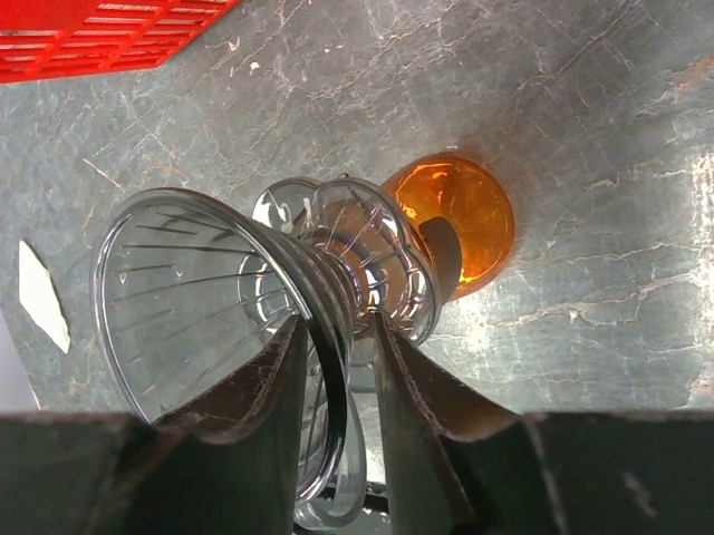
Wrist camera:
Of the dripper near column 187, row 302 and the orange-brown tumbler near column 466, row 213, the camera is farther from the orange-brown tumbler.
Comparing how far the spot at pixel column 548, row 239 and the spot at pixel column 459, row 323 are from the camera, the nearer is the spot at pixel column 548, row 239.
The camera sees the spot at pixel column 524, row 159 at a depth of 27.7 cm.
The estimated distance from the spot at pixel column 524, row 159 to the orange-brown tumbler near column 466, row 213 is 4.4 cm.
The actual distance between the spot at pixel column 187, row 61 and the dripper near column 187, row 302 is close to 28.1 cm.
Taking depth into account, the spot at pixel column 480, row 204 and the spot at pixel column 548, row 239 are 4.4 cm apart.
